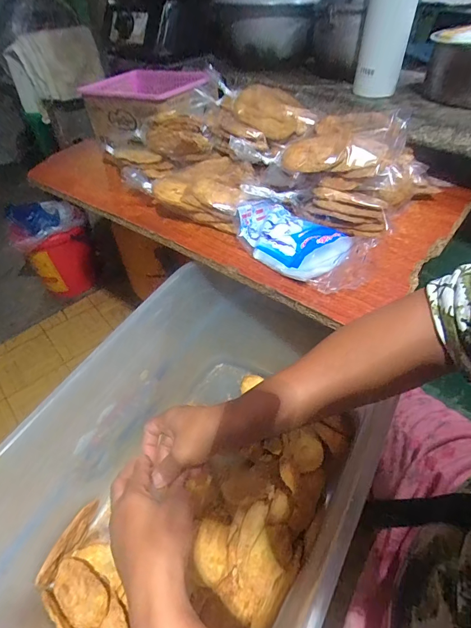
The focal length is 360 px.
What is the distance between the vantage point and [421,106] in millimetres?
576

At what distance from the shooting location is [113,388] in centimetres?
47.0

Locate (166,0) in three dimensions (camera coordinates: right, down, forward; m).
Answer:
(-0.155, -0.699, 0.803)

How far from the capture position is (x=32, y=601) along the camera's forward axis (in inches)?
16.51

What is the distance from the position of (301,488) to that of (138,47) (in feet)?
3.53

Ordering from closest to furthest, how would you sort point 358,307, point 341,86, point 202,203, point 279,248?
point 358,307
point 279,248
point 202,203
point 341,86

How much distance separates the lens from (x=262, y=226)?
19.75 inches

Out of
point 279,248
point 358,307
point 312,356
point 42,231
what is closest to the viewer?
point 312,356

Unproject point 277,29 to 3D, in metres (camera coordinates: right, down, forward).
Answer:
(0.077, -0.523, 0.662)

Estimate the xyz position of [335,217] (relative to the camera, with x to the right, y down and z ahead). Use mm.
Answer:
(135, -130, 487)

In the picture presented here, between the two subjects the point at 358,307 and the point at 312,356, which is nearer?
the point at 312,356

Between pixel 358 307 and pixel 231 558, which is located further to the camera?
pixel 231 558

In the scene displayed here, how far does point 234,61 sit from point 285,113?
37.9 cm

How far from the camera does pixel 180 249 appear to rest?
0.53m

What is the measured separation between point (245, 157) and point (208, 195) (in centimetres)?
8.5

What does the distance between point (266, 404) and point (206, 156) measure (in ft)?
1.47

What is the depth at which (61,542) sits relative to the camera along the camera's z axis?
0.47m

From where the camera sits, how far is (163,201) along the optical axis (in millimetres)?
532

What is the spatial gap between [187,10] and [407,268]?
749mm

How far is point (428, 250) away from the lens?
0.48 metres

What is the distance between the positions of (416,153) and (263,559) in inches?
23.87

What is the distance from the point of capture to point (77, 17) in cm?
129.1
